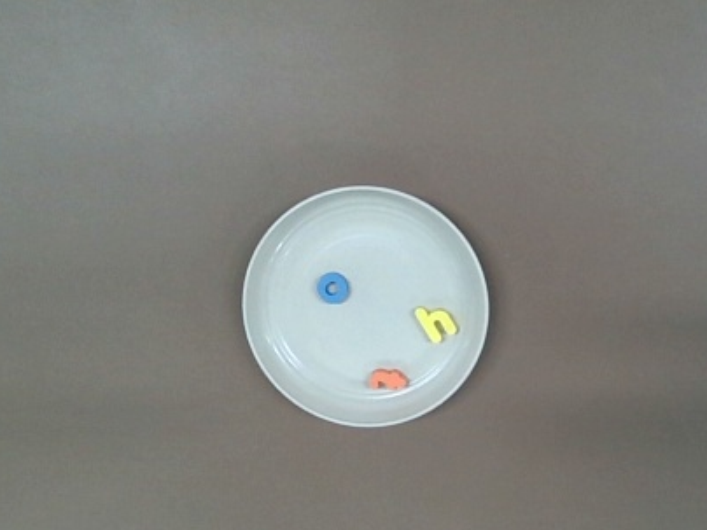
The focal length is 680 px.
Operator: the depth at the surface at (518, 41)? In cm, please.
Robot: Maybe 52.2 centimeters.
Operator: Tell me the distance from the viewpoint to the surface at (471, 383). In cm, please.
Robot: Approximately 56.9 centimeters.
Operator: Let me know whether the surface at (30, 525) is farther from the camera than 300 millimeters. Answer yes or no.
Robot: Yes.
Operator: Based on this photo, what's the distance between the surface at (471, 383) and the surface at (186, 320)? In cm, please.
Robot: About 25.1 centimeters, straight-line.
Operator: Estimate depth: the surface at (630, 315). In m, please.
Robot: Its depth is about 0.541 meters.
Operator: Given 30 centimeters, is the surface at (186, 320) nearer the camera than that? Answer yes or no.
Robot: No.
